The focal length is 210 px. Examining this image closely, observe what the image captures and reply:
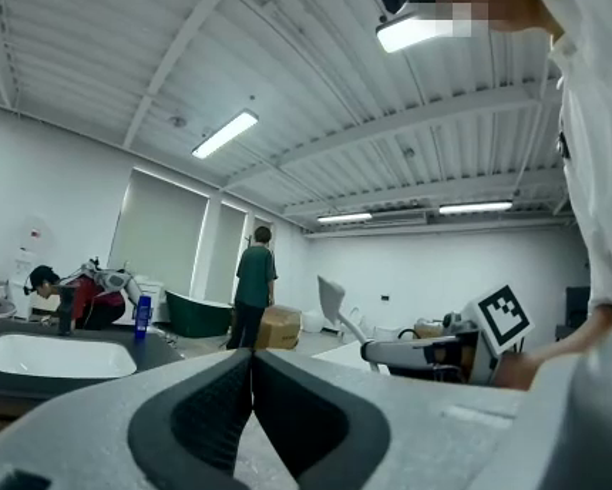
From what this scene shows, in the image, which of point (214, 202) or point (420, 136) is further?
point (214, 202)

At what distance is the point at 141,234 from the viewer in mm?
2883

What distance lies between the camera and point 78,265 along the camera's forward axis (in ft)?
6.615

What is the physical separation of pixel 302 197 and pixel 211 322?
310.7cm

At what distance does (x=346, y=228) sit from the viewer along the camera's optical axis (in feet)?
18.196

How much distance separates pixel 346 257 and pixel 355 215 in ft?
4.948

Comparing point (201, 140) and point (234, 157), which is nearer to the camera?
point (201, 140)

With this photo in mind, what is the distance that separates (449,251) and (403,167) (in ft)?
8.191

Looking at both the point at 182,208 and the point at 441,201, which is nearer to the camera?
the point at 182,208

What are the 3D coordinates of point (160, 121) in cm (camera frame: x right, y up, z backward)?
(-185.5, 168.8, -218.6)

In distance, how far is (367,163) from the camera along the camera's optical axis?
3.161 m

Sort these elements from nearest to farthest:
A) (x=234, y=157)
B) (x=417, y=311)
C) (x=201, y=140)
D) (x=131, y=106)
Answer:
(x=131, y=106) < (x=201, y=140) < (x=234, y=157) < (x=417, y=311)

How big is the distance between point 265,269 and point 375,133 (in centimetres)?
200.1

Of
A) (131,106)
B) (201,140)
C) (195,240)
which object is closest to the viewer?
(131,106)

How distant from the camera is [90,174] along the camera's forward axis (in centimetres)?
210.3

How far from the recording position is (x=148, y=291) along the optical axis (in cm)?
247.9

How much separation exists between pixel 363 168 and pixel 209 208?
292.6 cm

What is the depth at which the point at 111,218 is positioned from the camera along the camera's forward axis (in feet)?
8.013

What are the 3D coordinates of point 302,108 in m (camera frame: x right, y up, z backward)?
(0.018, 1.494, -2.168)

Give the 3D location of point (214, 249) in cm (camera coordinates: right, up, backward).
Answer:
(-184.6, -10.4, -407.5)

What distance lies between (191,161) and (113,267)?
2.250 m

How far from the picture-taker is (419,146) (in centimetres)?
263.5

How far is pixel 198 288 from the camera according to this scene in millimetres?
3705
